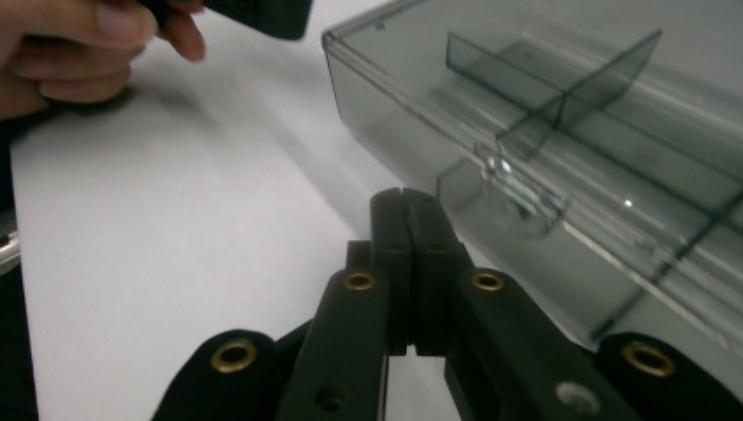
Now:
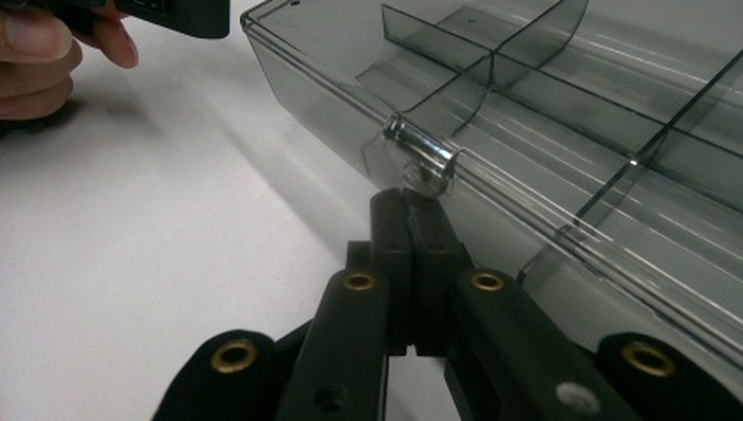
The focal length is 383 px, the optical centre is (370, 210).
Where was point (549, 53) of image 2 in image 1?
[609, 96]
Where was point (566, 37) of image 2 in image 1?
[627, 83]
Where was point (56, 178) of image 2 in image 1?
[109, 163]
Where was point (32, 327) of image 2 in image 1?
[83, 311]
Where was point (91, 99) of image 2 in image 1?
[145, 87]
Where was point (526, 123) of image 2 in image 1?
[587, 164]
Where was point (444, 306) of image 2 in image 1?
on the gripper
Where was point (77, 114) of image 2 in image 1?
[131, 101]
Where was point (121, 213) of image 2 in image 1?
[175, 206]
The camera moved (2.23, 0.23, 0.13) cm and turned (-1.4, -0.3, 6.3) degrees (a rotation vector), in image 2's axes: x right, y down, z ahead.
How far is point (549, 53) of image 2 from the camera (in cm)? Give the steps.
Match in image 1: (609, 96)
Lens distortion: small
Corrected for the turn = (609, 96) rotated by (1.4, 0.3, -6.3) degrees = (599, 59)
Disparity in x = 599 - 549 = 50 px
Pixels from centre = 599 - 370 = 229 px
Depth = (focal length * move right - pixels from centre * move ahead) / disparity = (383 * 2.23 - 229 * 0.13) / 50 = (854.09 - 29.77) / 50 = 824.32 / 50 = 16.5 cm
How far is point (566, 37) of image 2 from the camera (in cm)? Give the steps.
Match in image 1: (627, 83)
Lens distortion: small
Corrected for the turn = (627, 83) rotated by (1.4, 0.3, -6.3) degrees = (616, 44)
Disparity in x = 616 - 566 = 50 px
Pixels from centre = 616 - 370 = 246 px
Depth = (focal length * move right - pixels from centre * move ahead) / disparity = (383 * 2.23 - 246 * 0.13) / 50 = (854.09 - 31.98) / 50 = 822.11 / 50 = 16.4 cm
